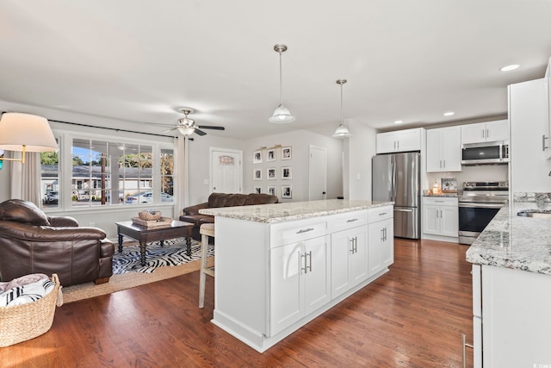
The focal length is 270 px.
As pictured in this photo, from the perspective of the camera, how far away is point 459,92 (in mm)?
3656

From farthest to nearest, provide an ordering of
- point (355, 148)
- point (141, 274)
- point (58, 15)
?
point (355, 148) > point (141, 274) > point (58, 15)

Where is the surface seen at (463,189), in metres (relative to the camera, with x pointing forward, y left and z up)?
(5.26, -3.68, -0.10)

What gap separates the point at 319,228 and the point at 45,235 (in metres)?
2.63

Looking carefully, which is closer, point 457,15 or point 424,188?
point 457,15

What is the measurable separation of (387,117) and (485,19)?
9.80 feet

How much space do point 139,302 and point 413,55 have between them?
353 centimetres

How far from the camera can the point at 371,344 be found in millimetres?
1877

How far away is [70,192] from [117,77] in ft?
9.26

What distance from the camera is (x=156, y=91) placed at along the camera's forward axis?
141 inches

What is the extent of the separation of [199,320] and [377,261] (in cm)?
200

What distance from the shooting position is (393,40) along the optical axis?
233 centimetres

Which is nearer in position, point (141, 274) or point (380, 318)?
point (380, 318)

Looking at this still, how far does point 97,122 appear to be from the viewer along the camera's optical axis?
499 cm

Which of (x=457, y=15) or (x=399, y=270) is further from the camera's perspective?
(x=399, y=270)

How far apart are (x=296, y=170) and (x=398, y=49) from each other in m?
3.99

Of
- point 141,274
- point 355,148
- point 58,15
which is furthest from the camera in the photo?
point 355,148

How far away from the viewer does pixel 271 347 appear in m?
1.84

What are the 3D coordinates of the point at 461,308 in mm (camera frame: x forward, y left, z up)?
(2377, -1646, -1102)

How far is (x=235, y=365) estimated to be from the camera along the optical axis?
165cm

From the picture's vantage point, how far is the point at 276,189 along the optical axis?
6688 millimetres

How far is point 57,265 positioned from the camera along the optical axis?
2684 mm

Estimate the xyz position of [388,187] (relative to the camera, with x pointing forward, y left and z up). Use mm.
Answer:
(5531, -2326, -71)
